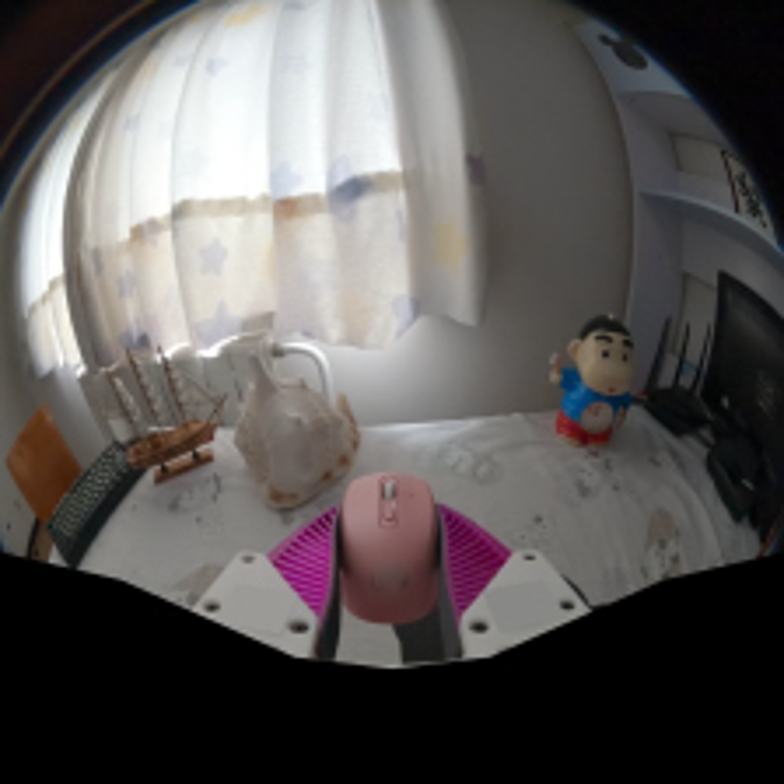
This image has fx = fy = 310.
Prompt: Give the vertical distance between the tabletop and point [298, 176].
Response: 45.6 centimetres

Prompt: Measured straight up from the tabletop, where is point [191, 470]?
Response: 0.0 centimetres

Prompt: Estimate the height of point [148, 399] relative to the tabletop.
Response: 15.4 centimetres

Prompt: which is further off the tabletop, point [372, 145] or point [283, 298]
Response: point [372, 145]

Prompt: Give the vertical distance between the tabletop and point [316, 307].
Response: 18.2 centimetres

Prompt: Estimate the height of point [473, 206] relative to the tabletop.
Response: 37.7 centimetres

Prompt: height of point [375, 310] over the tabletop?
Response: 18.3 centimetres

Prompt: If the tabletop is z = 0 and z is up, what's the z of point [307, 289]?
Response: 22.2 centimetres

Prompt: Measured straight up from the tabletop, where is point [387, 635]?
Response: 0.0 centimetres

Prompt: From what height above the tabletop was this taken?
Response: 33.7 centimetres

